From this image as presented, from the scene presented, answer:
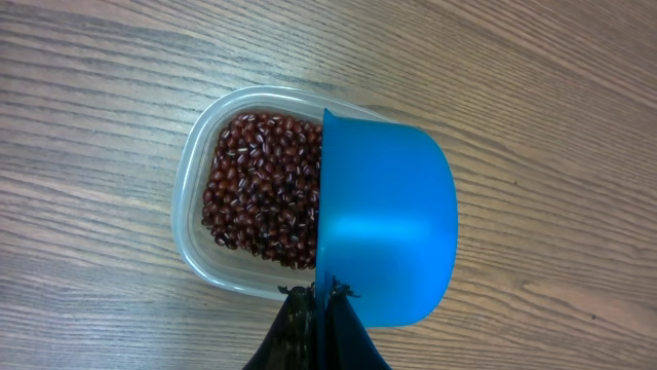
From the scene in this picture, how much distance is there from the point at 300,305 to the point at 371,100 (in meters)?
0.212

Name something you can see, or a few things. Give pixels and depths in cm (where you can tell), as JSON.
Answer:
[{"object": "blue scoop", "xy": [385, 222]}, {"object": "clear tub", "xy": [190, 206]}, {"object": "red-brown beans", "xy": [257, 190], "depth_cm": 20.1}]

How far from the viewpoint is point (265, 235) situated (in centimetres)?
20.6

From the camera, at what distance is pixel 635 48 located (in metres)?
0.321

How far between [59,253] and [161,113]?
11.9cm

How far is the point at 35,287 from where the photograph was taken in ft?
0.744

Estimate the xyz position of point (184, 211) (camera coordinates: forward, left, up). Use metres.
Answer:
(0.172, 0.074, -0.014)

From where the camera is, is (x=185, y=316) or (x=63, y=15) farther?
(x=185, y=316)

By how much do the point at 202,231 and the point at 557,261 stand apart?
1.134ft

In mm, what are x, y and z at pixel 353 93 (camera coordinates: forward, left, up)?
(260, -22, 70)

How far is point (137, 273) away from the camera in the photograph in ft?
0.793

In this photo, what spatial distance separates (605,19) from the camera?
30.7 centimetres

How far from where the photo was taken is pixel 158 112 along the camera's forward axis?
228mm

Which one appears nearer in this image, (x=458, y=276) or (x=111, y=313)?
(x=111, y=313)

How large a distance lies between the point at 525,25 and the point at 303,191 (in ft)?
0.816

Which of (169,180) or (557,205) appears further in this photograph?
(557,205)

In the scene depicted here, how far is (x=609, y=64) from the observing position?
0.316m

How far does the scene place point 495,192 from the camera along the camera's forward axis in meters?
0.307
